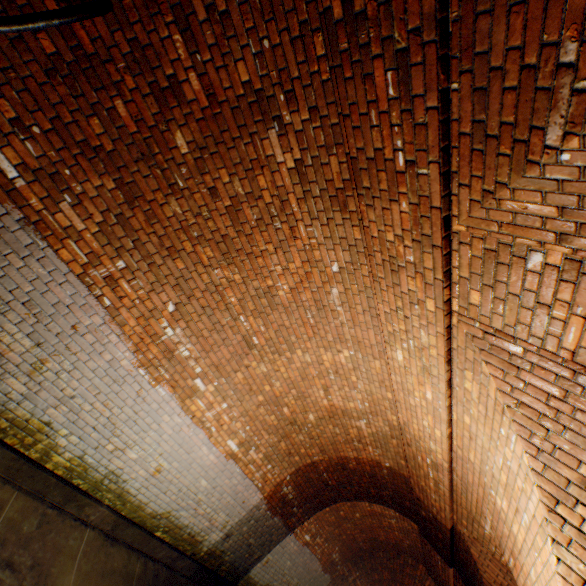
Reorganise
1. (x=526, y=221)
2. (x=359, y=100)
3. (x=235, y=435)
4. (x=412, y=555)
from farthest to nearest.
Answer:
(x=412, y=555)
(x=235, y=435)
(x=359, y=100)
(x=526, y=221)

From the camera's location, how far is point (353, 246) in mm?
3359

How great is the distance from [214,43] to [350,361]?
4048 millimetres

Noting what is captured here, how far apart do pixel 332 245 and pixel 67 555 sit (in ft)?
16.5

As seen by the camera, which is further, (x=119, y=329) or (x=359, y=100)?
(x=119, y=329)

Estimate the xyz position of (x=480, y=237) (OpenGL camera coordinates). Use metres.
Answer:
(1.29, 0.38, -2.17)

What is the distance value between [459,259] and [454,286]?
29cm

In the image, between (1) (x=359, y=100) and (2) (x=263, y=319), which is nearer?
(1) (x=359, y=100)

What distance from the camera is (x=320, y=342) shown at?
473 cm

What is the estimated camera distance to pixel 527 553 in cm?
295

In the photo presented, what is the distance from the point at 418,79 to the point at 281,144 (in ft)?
4.80

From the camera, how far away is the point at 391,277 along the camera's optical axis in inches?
119

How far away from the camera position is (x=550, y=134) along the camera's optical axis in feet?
4.55

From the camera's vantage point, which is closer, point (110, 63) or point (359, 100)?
point (359, 100)

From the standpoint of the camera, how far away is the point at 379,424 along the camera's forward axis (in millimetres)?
5627

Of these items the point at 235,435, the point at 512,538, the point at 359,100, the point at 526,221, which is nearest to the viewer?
the point at 526,221

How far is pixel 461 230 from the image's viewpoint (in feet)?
7.42

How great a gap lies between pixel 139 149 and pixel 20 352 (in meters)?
2.47

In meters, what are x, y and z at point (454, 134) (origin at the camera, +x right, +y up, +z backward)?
(0.98, 0.96, -1.92)

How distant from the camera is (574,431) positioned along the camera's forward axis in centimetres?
225

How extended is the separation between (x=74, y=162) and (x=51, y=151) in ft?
0.59

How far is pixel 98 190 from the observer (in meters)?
3.24

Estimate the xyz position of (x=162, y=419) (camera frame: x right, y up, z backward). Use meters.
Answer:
(-1.90, -1.85, -4.71)
